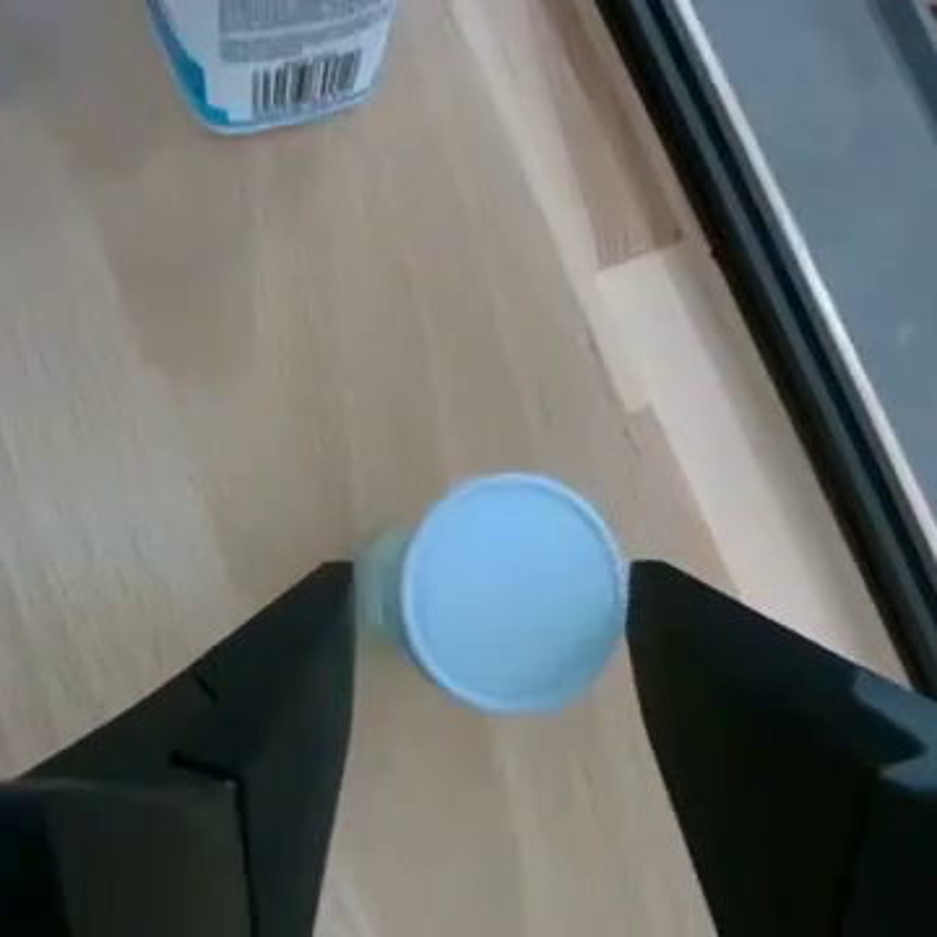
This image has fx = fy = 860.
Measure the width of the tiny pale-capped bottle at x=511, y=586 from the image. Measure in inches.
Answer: 1.1 inches
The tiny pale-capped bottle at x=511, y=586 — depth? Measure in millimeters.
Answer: 98 millimeters
